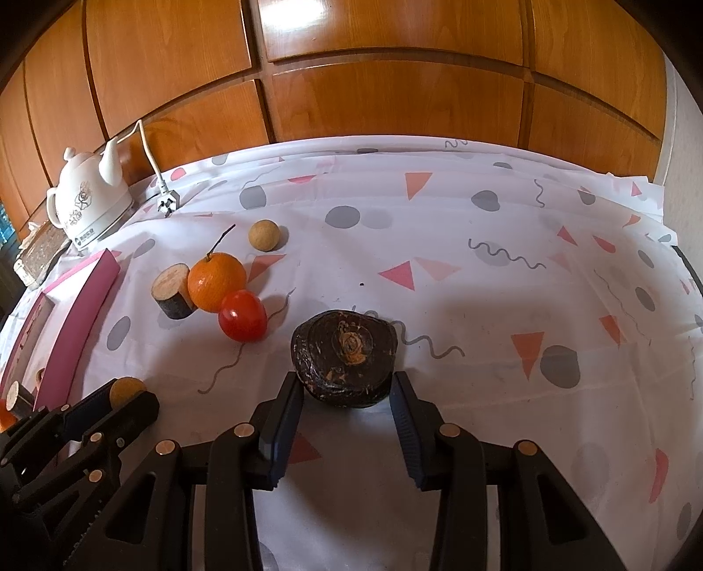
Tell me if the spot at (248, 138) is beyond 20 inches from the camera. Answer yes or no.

no

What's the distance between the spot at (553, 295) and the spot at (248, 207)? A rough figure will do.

11 inches

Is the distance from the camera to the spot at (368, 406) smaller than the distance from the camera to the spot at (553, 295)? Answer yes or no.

yes

